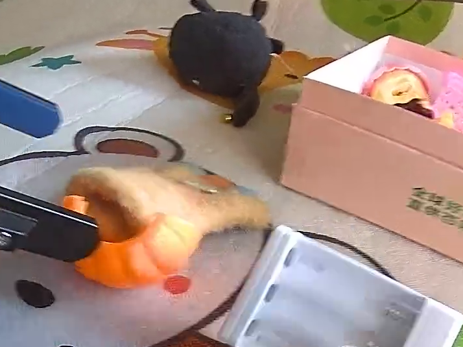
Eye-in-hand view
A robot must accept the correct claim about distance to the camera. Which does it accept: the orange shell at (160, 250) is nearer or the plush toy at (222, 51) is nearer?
the orange shell is nearer
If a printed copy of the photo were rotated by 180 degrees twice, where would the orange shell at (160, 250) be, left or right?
left
